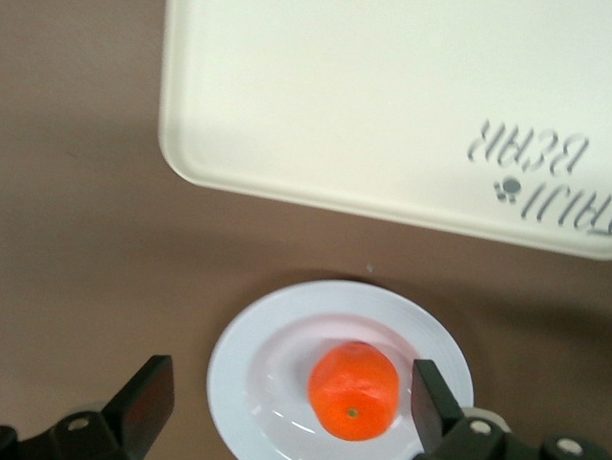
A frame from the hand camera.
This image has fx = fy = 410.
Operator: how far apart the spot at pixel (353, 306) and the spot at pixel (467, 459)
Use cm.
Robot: 22.8 centimetres.
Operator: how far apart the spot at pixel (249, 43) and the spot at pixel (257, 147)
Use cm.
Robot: 7.6 centimetres.
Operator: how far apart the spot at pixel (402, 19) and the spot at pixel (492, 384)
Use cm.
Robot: 30.7 centimetres.
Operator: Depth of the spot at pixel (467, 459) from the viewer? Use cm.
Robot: 9.0 centimetres.
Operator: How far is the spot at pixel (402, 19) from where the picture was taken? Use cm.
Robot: 28.2 centimetres.
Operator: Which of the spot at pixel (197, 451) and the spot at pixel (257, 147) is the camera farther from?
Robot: The spot at pixel (197, 451).
